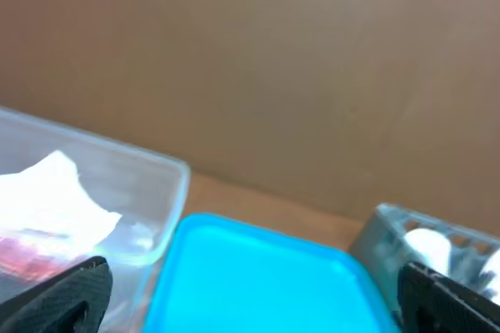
What distance along the pointing axis separates the jaws from the white napkin located at (36, 199)?
=> Roughly 196 millimetres.
The gripper tips — how far from the grey dish rack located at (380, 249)?
=> About 446 millimetres from the grey dish rack.
Am I to the right of the white napkin located at (36, 199), meaning I should slide left? Write 1 for yes and 0 for no.
=> 1
